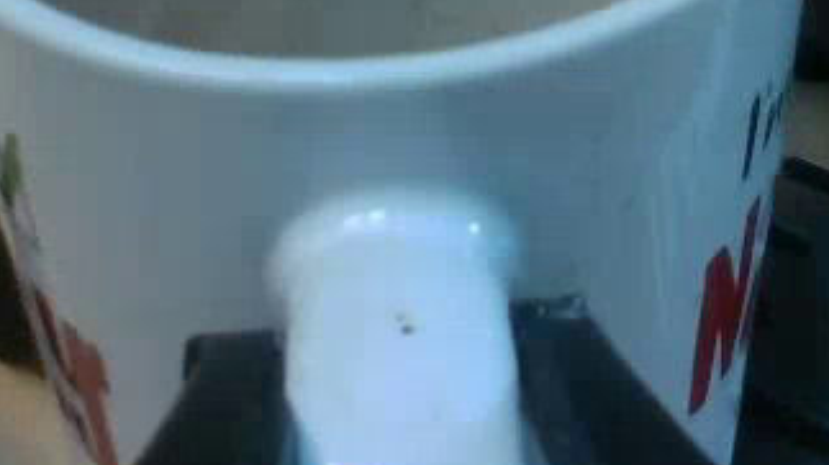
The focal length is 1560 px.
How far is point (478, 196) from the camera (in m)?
0.122
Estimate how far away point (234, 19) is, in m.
0.191
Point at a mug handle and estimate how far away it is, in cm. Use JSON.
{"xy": [391, 281], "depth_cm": 11.1}
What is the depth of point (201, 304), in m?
0.131
